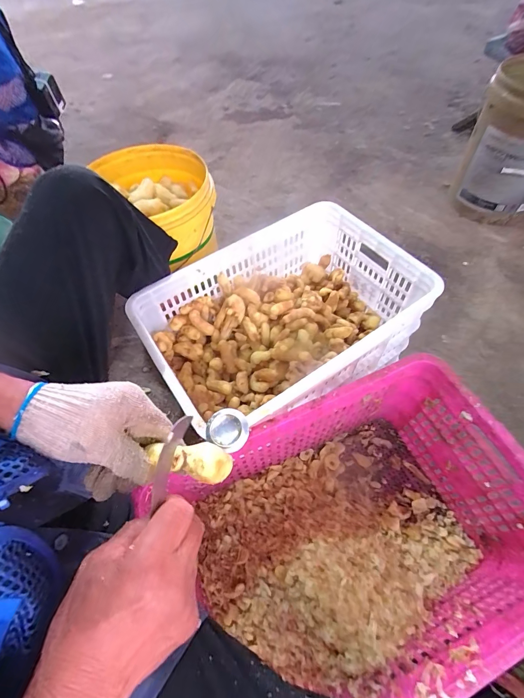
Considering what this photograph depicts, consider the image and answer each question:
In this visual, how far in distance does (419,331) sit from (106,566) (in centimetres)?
86.3

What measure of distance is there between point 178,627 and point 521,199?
137.4 centimetres

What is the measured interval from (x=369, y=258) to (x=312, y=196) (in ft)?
1.924

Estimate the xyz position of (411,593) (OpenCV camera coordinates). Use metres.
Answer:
(0.238, 0.389, 0.519)

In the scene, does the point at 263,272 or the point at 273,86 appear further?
the point at 273,86

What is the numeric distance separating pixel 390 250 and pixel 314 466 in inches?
18.63

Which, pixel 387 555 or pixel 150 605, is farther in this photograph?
pixel 387 555

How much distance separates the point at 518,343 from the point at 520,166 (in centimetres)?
55.5

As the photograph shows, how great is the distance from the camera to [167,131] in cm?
139.5

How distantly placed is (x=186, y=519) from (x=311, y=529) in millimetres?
396

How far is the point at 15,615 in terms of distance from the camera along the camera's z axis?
245mm

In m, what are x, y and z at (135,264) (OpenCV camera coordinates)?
(-0.207, -0.138, 0.536)

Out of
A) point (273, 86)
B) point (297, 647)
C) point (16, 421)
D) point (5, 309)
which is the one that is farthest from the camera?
point (273, 86)

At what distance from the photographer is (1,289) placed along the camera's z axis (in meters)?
0.416

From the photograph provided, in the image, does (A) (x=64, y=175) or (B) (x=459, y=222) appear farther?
(B) (x=459, y=222)

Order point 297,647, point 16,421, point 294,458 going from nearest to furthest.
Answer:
point 16,421 → point 297,647 → point 294,458

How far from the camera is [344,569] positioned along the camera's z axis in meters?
0.511

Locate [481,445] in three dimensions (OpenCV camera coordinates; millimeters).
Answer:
(343, 151, 509)

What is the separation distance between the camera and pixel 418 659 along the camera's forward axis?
396mm

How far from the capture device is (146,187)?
2.574ft

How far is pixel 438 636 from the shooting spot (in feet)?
1.387

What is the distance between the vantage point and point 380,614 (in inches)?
18.60

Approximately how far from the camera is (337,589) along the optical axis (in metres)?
0.482
